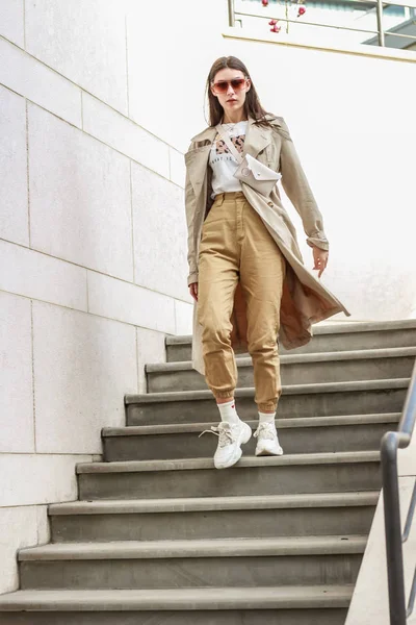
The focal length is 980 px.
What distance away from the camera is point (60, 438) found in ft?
15.4

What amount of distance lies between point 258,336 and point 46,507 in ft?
4.09

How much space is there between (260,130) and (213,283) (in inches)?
30.9

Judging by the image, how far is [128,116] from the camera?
5844 millimetres

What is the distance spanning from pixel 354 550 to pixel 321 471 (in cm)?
59

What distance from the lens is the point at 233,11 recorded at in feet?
27.2

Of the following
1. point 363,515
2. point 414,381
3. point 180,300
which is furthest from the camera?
point 180,300

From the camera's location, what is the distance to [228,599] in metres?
3.67

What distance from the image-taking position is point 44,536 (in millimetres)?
4480

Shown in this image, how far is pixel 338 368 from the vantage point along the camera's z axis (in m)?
5.19

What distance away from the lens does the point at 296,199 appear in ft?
15.6

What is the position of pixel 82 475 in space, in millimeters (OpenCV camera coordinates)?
(-611, 793, 4801)

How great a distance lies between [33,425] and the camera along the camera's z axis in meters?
4.44

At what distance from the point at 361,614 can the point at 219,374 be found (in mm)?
1426

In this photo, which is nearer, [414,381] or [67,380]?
[414,381]

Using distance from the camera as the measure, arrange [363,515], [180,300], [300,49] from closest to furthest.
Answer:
[363,515] → [180,300] → [300,49]

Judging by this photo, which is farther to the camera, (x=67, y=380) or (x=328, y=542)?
(x=67, y=380)

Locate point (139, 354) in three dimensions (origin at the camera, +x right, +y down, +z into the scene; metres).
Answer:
(-0.39, 0.24, 5.62)

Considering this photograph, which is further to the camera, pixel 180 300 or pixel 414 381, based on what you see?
pixel 180 300

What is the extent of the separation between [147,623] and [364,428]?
4.70ft

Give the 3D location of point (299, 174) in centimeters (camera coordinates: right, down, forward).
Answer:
(44, -67, 476)

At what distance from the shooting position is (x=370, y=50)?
8.06 meters

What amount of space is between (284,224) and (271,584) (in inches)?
65.7
